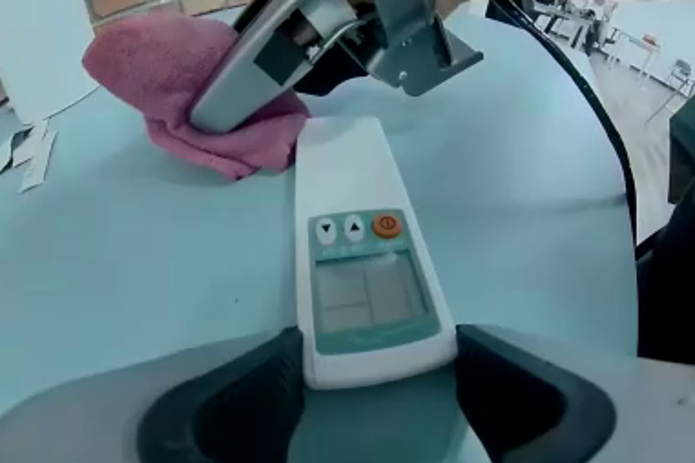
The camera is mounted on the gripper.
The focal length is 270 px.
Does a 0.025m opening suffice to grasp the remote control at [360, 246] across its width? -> no
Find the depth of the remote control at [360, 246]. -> 10.9cm
